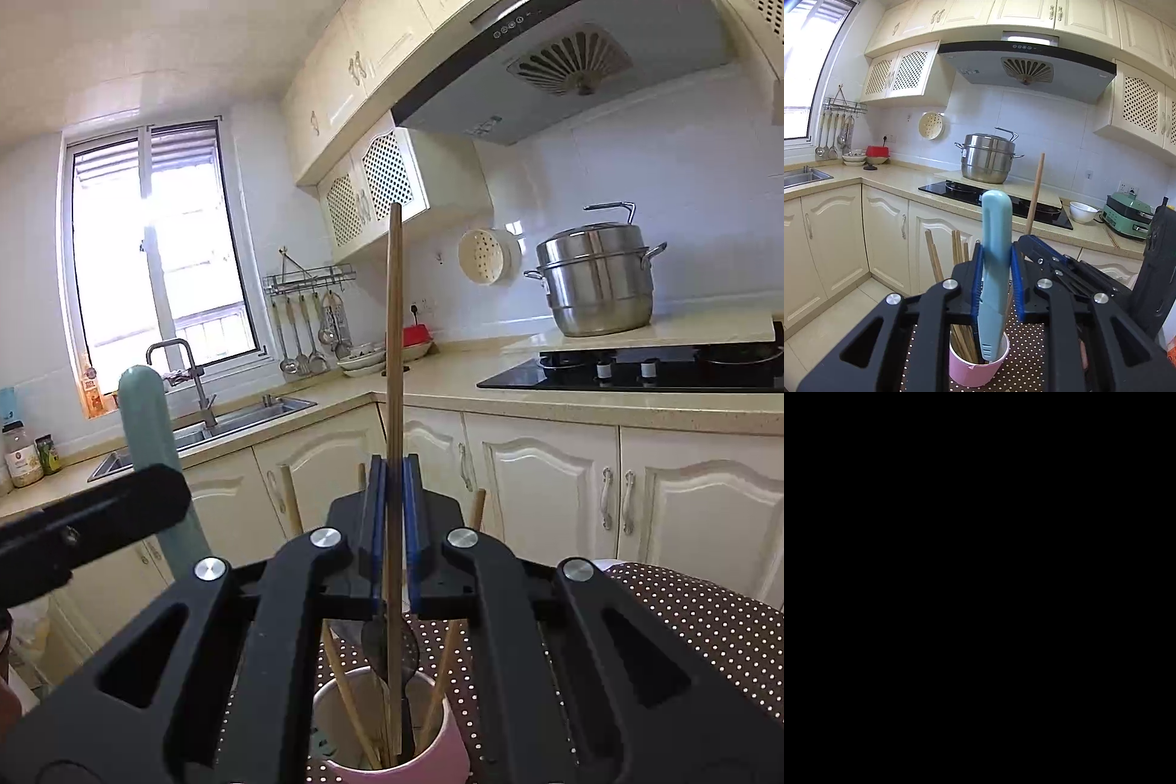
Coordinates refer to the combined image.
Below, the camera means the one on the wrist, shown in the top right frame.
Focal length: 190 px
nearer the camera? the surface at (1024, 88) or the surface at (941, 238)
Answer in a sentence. In the comparison between the surface at (1024, 88) and the surface at (941, 238), the closer to the camera is the surface at (941, 238).
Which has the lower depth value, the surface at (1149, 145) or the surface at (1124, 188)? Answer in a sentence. The surface at (1149, 145) and the surface at (1124, 188) differ in depth, and the closer of them is the surface at (1149, 145).
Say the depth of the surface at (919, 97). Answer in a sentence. The surface at (919, 97) appears at a camera distance of 43.0 inches.
